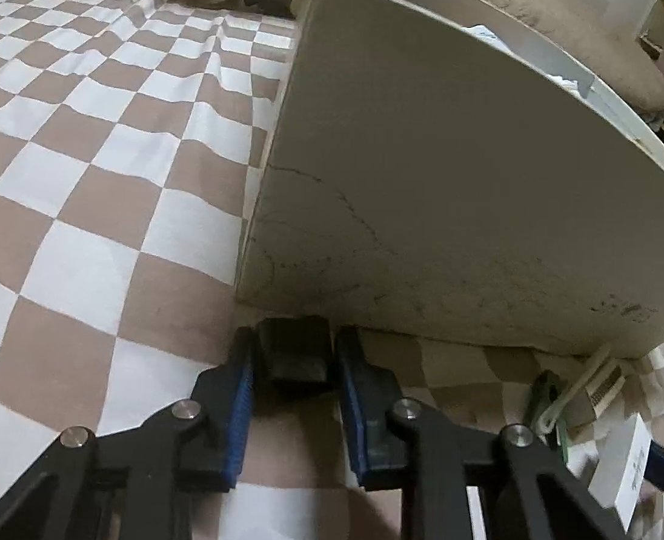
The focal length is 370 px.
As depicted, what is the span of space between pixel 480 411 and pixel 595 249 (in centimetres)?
7.9

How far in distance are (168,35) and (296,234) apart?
27.3 centimetres

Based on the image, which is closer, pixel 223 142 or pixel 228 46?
pixel 223 142

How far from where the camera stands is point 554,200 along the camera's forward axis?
91mm

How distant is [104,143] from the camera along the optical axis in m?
0.151

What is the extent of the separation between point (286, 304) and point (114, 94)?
0.167 meters

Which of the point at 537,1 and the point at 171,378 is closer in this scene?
the point at 171,378

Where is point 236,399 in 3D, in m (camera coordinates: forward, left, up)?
(0.085, 0.023, -0.032)

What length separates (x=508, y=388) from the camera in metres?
0.153

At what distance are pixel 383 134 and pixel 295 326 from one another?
0.209 feet

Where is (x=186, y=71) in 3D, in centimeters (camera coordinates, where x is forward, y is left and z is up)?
(22.1, 10.1, 14.0)

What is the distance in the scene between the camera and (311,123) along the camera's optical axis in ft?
0.255

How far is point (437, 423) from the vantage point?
7.7 cm

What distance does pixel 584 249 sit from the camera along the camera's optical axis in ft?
0.352

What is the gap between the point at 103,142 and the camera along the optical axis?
0.151 m

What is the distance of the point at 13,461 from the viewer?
0.210 feet

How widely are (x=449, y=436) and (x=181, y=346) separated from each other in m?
0.086

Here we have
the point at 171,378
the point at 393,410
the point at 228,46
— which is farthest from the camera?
the point at 228,46

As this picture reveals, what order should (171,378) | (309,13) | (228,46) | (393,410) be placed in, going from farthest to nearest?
(228,46) > (171,378) > (393,410) > (309,13)

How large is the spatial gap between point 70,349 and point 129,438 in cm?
4.5

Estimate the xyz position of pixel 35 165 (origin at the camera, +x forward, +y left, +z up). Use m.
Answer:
(0.125, 0.134, 0.046)

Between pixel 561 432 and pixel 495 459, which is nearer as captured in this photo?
pixel 495 459

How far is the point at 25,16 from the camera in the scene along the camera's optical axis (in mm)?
194
